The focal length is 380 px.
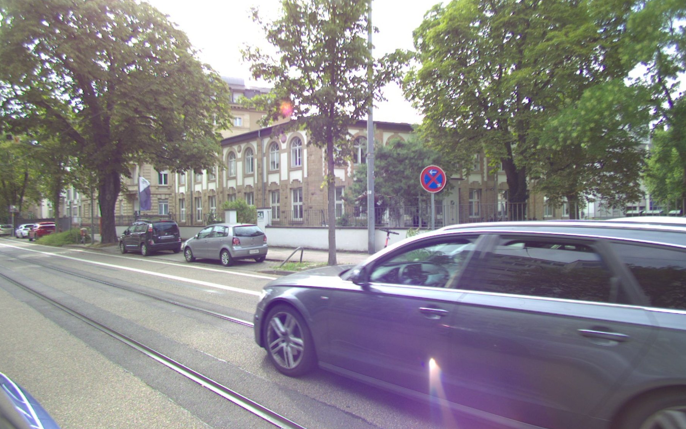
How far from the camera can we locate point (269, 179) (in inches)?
1121

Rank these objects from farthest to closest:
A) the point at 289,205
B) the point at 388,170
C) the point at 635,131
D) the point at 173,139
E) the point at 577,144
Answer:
the point at 289,205 → the point at 173,139 → the point at 388,170 → the point at 577,144 → the point at 635,131

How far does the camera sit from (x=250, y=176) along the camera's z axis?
98.2ft

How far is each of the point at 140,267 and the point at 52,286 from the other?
4.14m

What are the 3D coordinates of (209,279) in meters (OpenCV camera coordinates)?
(-3.51, 1.66, 9.85)

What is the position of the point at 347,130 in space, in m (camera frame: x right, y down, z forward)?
(0.12, -2.28, 10.67)

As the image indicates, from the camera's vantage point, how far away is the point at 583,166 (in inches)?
685

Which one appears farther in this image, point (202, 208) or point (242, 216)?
point (202, 208)

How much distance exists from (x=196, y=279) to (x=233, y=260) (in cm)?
308

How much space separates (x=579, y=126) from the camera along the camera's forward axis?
1514cm

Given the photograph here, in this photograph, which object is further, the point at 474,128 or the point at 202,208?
the point at 202,208

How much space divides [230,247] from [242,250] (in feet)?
1.33

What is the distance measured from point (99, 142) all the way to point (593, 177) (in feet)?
84.1

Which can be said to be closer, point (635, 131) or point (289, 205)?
point (635, 131)

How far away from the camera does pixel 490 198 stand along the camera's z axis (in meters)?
30.8

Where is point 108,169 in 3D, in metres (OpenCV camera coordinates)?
(-13.52, -2.51, 21.34)

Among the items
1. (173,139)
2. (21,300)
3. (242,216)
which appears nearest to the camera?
(21,300)

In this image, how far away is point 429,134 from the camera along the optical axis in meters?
21.3

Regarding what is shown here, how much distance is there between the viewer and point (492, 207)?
30869mm

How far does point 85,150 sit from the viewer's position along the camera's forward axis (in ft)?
68.5

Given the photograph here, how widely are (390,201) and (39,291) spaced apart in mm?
14699

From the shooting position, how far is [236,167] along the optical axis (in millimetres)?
31104

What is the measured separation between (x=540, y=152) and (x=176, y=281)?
18.6m
